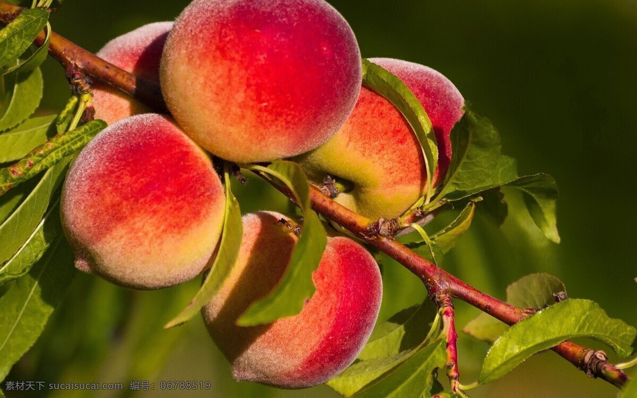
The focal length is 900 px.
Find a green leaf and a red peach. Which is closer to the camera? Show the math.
Green leaf: pixel (299, 257), depth ≈ 28.9 cm
Red peach: pixel (301, 331), depth ≈ 34.5 cm
Comparison: 28.9 < 34.5
Answer: green leaf
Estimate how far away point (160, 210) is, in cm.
31.7
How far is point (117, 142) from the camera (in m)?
0.324
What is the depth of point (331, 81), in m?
0.323
